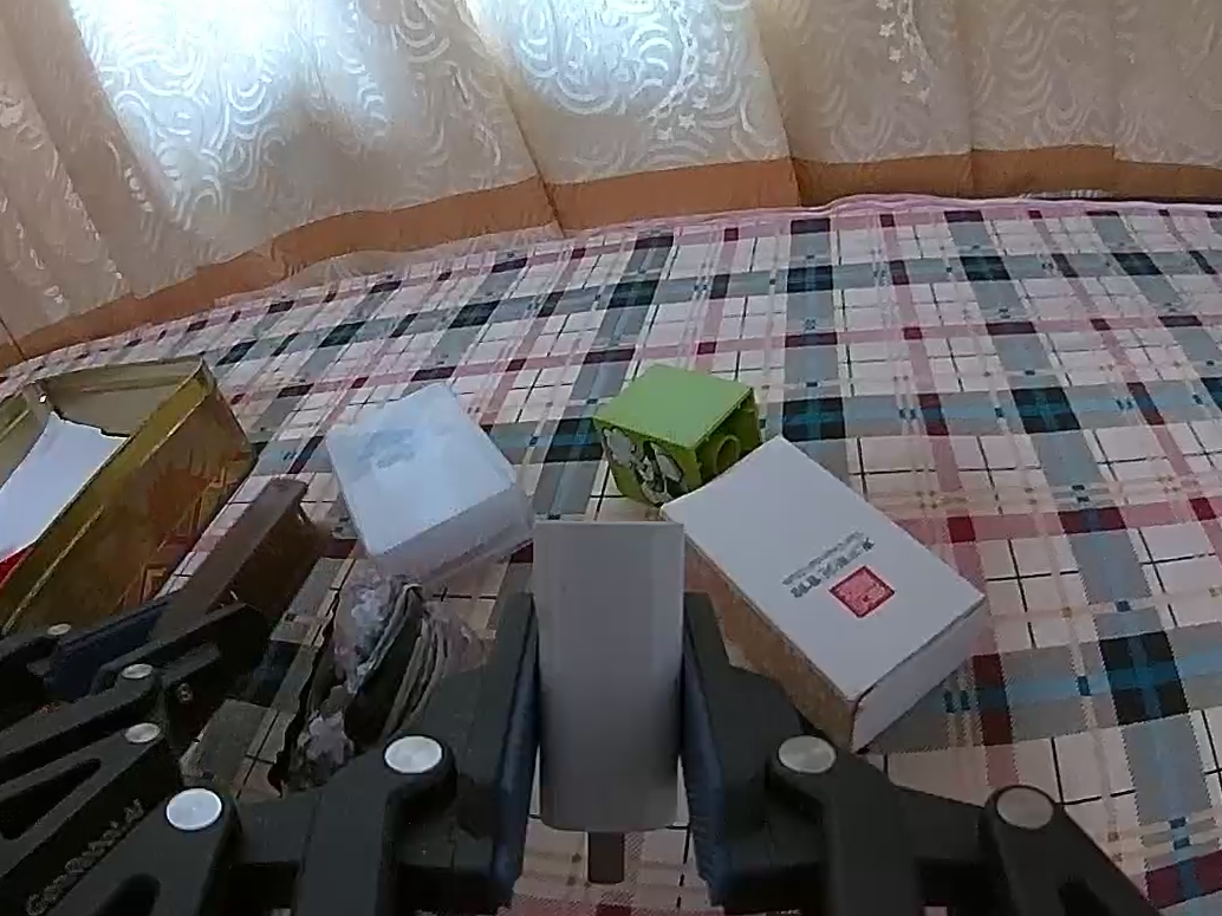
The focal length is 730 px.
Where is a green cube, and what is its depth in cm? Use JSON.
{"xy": [674, 431], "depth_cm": 20.3}
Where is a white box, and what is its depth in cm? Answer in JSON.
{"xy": [825, 592], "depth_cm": 15.3}
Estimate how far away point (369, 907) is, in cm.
5.4
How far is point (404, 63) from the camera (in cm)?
36.3
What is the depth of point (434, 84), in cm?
37.3
